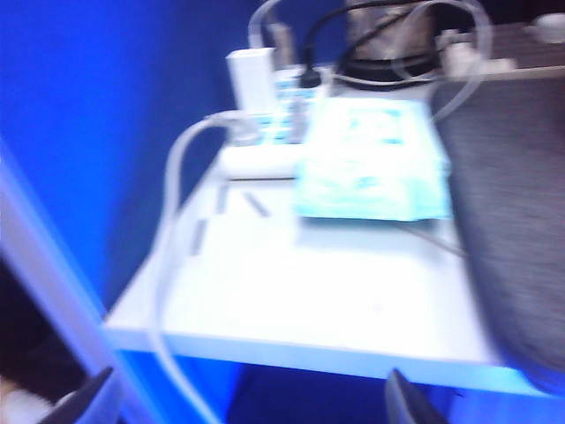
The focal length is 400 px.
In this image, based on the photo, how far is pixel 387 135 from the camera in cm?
36.0

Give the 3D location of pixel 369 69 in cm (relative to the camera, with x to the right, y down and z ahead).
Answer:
(11.7, -21.2, 59.4)

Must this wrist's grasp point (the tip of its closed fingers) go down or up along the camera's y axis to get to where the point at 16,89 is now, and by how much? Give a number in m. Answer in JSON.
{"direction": "up", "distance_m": 0.105}

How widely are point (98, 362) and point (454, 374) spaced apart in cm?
25.6

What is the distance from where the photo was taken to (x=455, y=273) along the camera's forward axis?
28.5 cm

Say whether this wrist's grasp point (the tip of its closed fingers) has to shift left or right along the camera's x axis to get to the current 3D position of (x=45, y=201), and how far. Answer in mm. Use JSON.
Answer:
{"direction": "left", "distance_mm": 136}

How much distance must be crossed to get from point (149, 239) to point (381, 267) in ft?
0.649

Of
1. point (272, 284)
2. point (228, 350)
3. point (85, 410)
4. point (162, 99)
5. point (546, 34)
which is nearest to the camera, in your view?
point (85, 410)

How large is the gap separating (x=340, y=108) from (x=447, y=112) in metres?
0.123

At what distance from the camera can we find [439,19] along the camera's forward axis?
61.5 centimetres

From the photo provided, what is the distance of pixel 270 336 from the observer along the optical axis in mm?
264

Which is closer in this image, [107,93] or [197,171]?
[107,93]

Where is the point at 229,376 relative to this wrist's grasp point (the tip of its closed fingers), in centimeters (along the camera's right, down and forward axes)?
(-7.3, 18.4, 45.1)

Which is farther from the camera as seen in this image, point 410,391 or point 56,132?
point 56,132

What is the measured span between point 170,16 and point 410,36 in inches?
13.45

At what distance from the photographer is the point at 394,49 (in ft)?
1.874

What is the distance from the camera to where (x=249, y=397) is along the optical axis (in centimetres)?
55.6

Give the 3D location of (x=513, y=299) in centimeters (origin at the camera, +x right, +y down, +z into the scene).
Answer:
(12.4, 4.8, 22.3)

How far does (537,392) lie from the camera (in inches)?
8.42

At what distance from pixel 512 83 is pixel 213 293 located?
1.434 feet

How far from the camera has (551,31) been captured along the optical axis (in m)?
0.527

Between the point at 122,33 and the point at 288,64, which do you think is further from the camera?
the point at 288,64

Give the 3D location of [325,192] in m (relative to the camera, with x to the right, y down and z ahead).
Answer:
(0.028, -0.016, 0.313)

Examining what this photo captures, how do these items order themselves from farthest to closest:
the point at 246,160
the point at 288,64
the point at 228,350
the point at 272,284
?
the point at 288,64, the point at 246,160, the point at 272,284, the point at 228,350

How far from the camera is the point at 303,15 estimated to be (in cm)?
68.5

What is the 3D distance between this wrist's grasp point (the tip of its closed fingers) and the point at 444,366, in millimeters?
179
